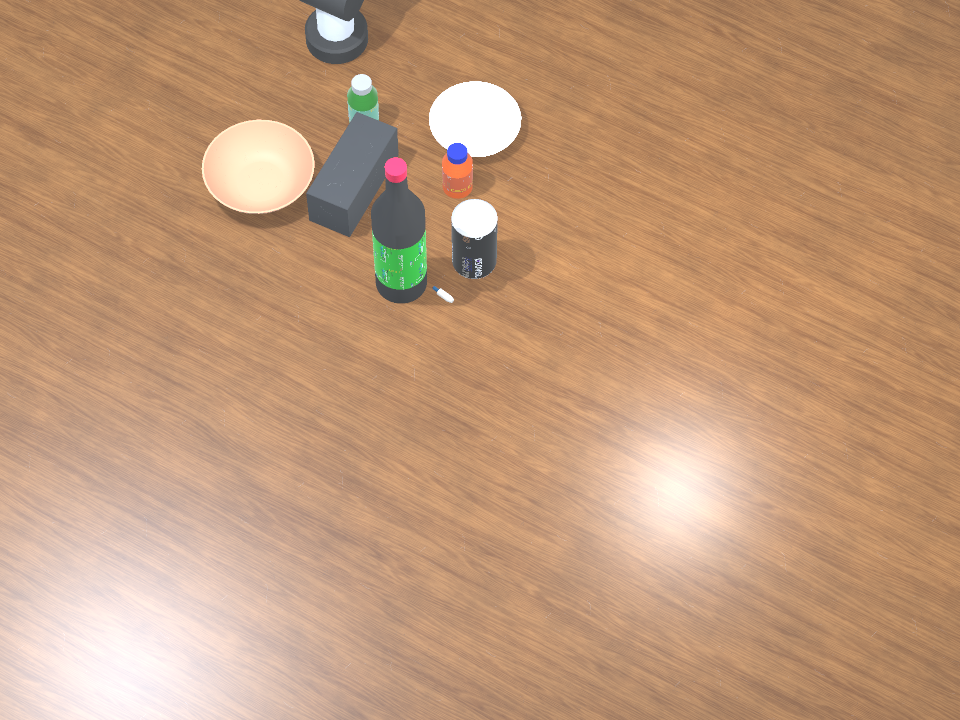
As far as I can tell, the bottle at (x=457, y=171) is 11.0 feet from the camera.
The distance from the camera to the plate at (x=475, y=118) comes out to 11.4 feet.
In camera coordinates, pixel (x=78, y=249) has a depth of 11.1 feet.
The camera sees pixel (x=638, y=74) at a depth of 11.6 feet.
